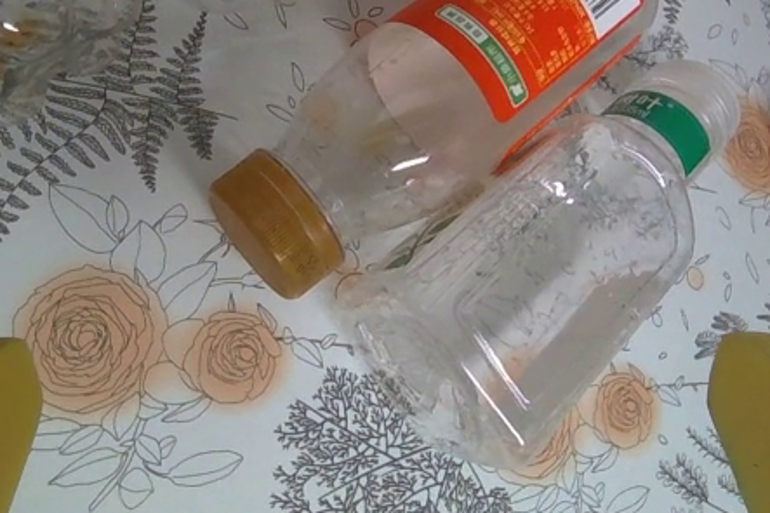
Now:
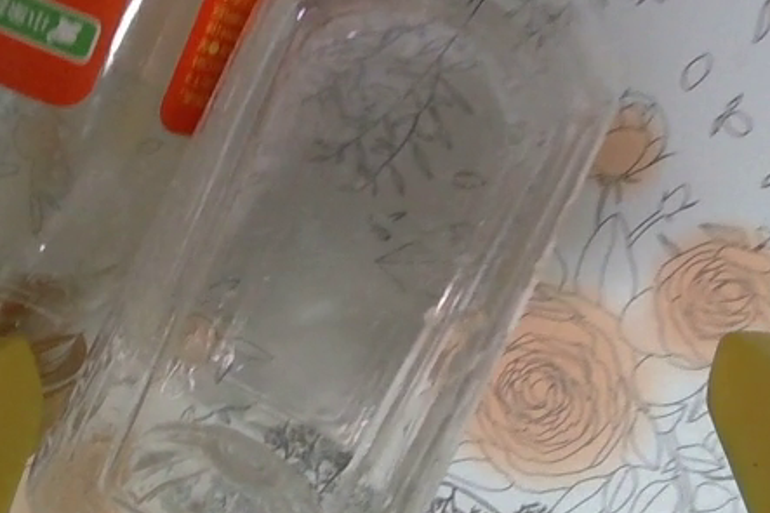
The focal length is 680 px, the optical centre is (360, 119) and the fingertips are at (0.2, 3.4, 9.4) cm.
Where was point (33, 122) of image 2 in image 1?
[485, 118]
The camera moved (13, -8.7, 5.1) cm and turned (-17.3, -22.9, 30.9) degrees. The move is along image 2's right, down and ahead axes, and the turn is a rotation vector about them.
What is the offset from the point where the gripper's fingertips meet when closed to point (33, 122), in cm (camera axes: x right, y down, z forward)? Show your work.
Match in image 1: (485, 118)
Lens distortion: small
Without the rotation = (485, 118) rotated by (17.3, 22.9, -30.9) degrees = (726, -272)
Shift in x = 726 - 33 = 693 px
Pixels from centre = 726 - 360 = 366 px
Depth = (focal length · move right - pixels from centre · move ahead) / shift = (680 · 13 - 366 · 5.1) / 693 = (8840 - 1866.6) / 693 = 6973.4 / 693 = 10.1 cm
Right of the camera = (x - centre x) · depth / focal length = (33 - 360) · 10.1 / 680 = -4.9 cm
Down from the camera = (y - centre y) · depth / focal length = (122 - 119) · 10.1 / 680 = 0.0 cm
From the fingertips = (right, down, depth) - fingertips = (-4.9, 0.0, 10.1) - (0.2, 3.4, 9.4) = (-5.1, -3.4, 0.7) cm
Would closing now pinch that exact spot? no
